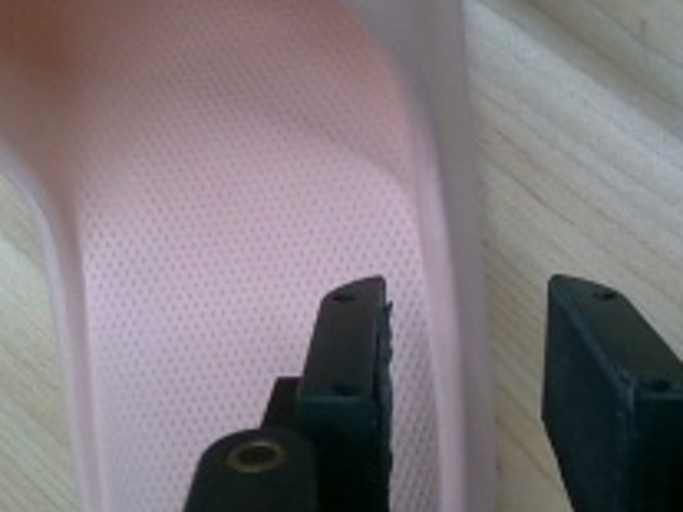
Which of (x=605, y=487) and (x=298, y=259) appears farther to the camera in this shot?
(x=298, y=259)

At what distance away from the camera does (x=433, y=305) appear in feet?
0.460

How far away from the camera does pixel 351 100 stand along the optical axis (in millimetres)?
153

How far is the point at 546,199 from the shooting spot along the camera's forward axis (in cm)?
16.6

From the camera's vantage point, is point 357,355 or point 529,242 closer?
point 357,355

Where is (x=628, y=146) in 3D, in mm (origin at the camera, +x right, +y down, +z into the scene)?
(68, -26, 164)

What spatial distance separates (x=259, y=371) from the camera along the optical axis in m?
0.145

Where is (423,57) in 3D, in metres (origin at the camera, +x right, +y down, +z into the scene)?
(0.015, -0.036, 0.130)

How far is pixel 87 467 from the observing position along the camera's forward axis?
0.493 feet

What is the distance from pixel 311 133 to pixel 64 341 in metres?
0.067

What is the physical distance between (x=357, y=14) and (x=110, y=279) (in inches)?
3.00

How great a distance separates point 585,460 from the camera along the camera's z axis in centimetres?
8.4

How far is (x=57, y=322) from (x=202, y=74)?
61mm

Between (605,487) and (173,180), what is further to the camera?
(173,180)

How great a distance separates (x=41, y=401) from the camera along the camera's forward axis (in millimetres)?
181

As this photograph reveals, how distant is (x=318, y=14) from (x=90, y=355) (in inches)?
3.41

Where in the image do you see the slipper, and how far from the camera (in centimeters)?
(206, 137), 15.8 centimeters

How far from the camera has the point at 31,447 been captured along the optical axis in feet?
0.592
